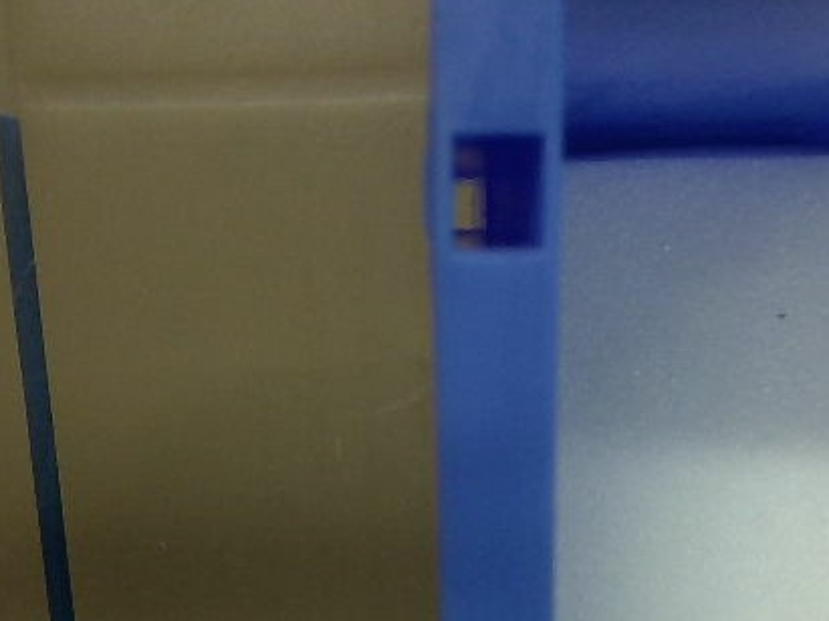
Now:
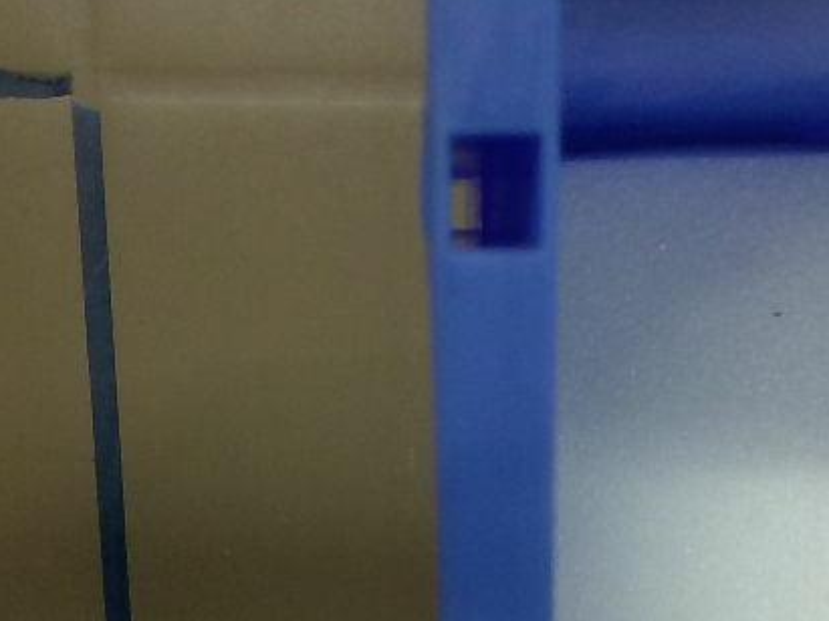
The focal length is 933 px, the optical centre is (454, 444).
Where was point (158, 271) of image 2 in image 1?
[83, 273]
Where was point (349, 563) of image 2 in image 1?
[283, 553]
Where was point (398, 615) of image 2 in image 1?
[332, 602]
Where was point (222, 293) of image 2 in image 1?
[147, 294]
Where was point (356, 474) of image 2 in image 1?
[285, 467]
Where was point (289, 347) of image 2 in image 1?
[215, 345]
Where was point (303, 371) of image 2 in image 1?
[229, 368]
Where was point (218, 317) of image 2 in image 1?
[144, 317]
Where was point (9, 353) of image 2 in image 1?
out of view
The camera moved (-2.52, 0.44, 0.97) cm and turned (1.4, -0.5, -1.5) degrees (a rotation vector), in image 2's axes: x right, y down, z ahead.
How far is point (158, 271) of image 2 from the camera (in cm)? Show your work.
Match in image 1: (83, 273)
Lens distortion: small
Corrected for the turn = (83, 273) rotated by (-1.4, 0.5, 1.5) degrees = (98, 288)
Shift in x = 98 − 158 = -60 px
Pixels from centre = 98 − 454 = -356 px
Depth = (focal length × move right − pixels from centre × move ahead) ÷ shift = (933 × (-2.52) − (-356) × 0.97) ÷ (-60) = (-2351.16 − (-345.32)) ÷ (-60) = -2005.84 ÷ (-60) = 33.4 cm
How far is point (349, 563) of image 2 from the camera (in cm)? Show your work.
Match in image 1: (283, 553)
Lens distortion: small
Corrected for the turn = (283, 553) rotated by (-1.4, 0.5, 1.5) degrees = (288, 572)
Shift in x = 288 − 349 = -61 px
Pixels from centre = 288 − 454 = -166 px
Depth = (focal length × move right − pixels from centre × move ahead) ÷ shift = (933 × (-2.52) − (-166) × 0.97) ÷ (-61) = (-2351.16 − (-161.02)) ÷ (-61) = -2190.14 ÷ (-61) = 35.9 cm
